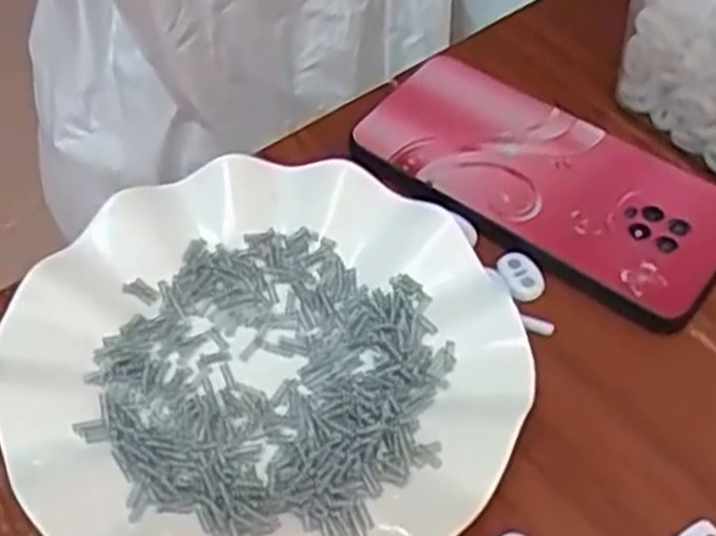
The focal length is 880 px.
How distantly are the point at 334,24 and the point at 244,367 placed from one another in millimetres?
398

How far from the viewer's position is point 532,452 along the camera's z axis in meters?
0.328

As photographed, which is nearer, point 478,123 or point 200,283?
point 200,283

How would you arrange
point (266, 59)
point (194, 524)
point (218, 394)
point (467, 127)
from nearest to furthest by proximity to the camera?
point (194, 524) → point (218, 394) → point (467, 127) → point (266, 59)

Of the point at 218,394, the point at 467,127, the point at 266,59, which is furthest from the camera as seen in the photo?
the point at 266,59

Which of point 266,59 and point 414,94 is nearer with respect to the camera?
point 414,94

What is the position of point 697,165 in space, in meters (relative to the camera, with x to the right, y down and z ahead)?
(0.154, -0.047, 0.412)

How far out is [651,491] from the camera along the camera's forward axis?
0.317 metres

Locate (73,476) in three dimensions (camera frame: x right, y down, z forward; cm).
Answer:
(-9.7, 7.1, 29.7)

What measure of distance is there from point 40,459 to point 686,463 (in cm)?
22.8

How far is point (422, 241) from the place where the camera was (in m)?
0.361

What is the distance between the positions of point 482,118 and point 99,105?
0.434 m

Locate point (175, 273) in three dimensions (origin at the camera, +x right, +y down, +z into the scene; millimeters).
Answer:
(-74, 2, 356)

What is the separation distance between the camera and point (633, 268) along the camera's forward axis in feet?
1.185

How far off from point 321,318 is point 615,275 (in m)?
0.119

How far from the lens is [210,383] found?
1.094 ft

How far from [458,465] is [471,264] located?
0.085 metres

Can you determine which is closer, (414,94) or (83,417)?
(83,417)

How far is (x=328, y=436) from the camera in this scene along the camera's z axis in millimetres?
316

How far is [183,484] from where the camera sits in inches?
12.05

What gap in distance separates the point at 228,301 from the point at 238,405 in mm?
47

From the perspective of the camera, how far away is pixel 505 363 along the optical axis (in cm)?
31.7

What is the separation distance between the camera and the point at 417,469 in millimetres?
307
